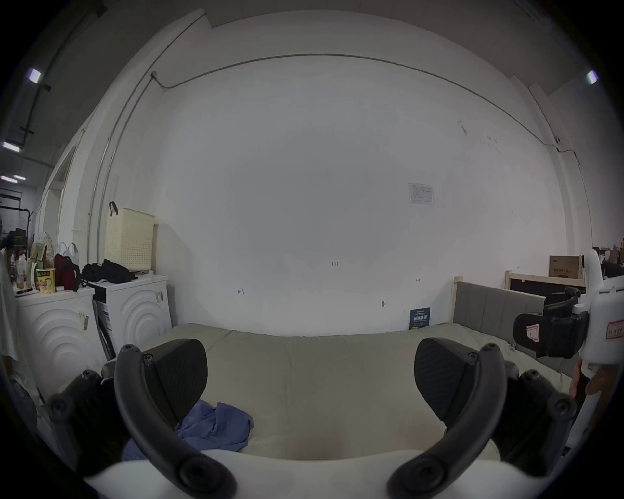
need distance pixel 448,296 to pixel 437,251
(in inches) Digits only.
14.5
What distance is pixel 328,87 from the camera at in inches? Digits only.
48.3
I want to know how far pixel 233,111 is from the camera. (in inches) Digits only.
48.8
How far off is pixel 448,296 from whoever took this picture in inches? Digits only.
45.2
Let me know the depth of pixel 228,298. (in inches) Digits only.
47.1
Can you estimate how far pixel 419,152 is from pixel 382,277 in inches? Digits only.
41.0
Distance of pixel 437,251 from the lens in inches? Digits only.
46.0
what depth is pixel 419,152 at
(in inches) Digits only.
46.9
